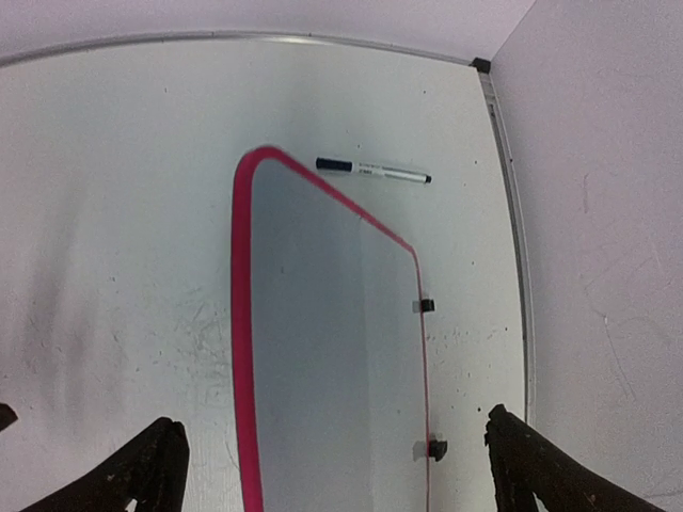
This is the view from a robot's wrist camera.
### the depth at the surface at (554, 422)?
It's about 36.2 cm away.

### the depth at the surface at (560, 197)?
It's about 39.4 cm away.

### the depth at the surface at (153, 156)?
It's about 40.0 cm away.

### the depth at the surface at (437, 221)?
It's about 43.2 cm away.

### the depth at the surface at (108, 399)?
It's about 32.3 cm away.

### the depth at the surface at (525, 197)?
It's about 45.7 cm away.

